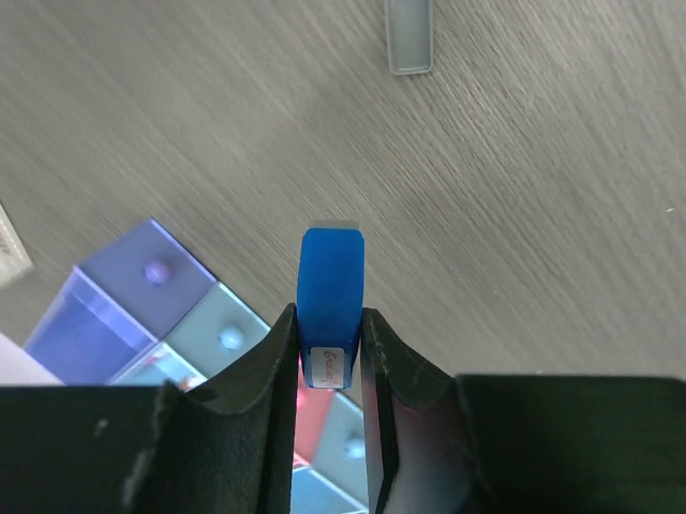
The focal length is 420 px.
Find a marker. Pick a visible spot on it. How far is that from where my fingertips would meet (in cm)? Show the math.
Where the fingertips would meet: at (334, 311), depth ≈ 14.9 cm
Marker: at (332, 252), depth ≈ 13.4 cm
Forward = object depth - fingertip depth = 13.4 - 14.9 = -1.5 cm
Right of the fingertips ≈ 0.0 cm
Down from the fingertips ≈ -2.1 cm
Straight-line distance = √(forward² + right² + down²) = √((-1.5)² + 0.0² + (-2.1)²) = 2.6 cm
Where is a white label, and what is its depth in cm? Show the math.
Pixel: (327, 361)
Opposite edges: (312, 367), (343, 367)
Span in the image = 343 - 312 = 31 px
True span ≈ 1.0 cm
Depth = focal length × true span / span in the image = 420 × 1.0 / 31 = 13.5 cm
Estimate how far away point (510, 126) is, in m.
0.22
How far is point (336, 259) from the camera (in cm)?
13.3
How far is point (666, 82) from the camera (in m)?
0.20
